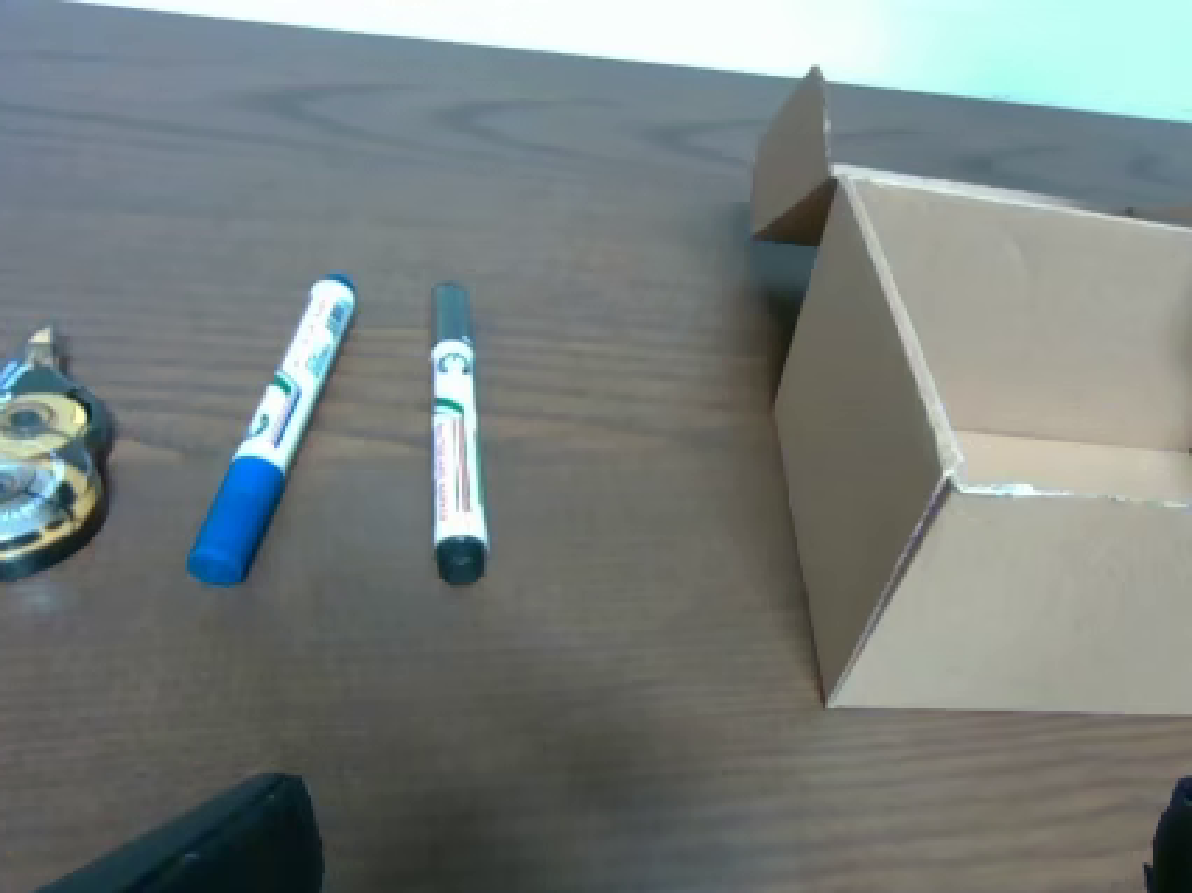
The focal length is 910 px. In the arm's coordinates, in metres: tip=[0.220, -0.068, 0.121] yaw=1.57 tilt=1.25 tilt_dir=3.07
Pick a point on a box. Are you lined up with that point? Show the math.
Box: pixel (1148, 513)
Spot straight below the gripper: below the picture
Error right in the picture ≈ 0.110 m
Error up in the picture ≈ 0.107 m
Picture right, in the arm's axes = (cos(yaw), sin(yaw)) = (cos(1.57), sin(1.57)) = (0.001, 1.000)
Picture up, in the arm's axes = (-sin(yaw), cos(yaw)) = (-1.000, 0.001)
Move = error right × picture right + error up × picture up = 0.110 × (0.001, 1.000) + 0.107 × (-1.000, 0.001) = (-0.107, 0.110) m
Target = tip + move = (0.220, -0.068) + (-0.107, 0.110) = (0.113, 0.042) m
Distance to move = √((-0.107)² + 0.110²) = 0.153 m
Lined up (within 0.02 m)? 0.153 ≥ 0.02, so no
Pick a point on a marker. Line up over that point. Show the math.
Marker: pixel (247, 502)
Spot straight below the gripper: below the picture
Error right in the picture ≈ -0.117 m
Error up in the picture ≈ 0.142 m
Picture right, in the arm's axes = (cos(yaw), sin(yaw)) = (cos(1.57), sin(1.57)) = (0.001, 1.000)
Picture up, in the arm's axes = (-sin(yaw), cos(yaw)) = (-1.000, 0.001)
Move = error right × picture right + error up × picture up = -0.117 × (0.001, 1.000) + 0.142 × (-1.000, 0.001) = (-0.142, -0.117) m
Target = tip + move = (0.220, -0.068) + (-0.142, -0.117) = (0.078, -0.185) m
Distance to move = √((-0.142)² + (-0.117)²) = 0.184 m
Lined up before moving (within 0.02 m)? 0.184 ≥ 0.02, so no
